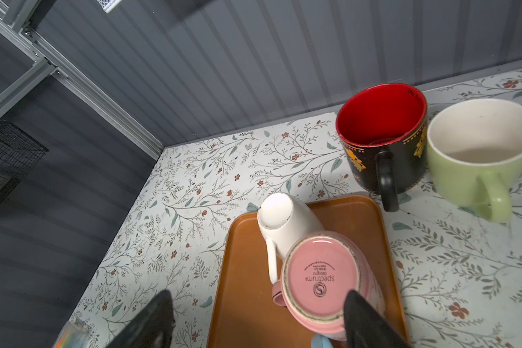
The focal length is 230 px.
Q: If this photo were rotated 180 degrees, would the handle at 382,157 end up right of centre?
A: no
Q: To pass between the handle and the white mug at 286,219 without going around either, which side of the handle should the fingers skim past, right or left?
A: left
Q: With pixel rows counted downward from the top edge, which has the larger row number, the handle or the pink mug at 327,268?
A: the pink mug
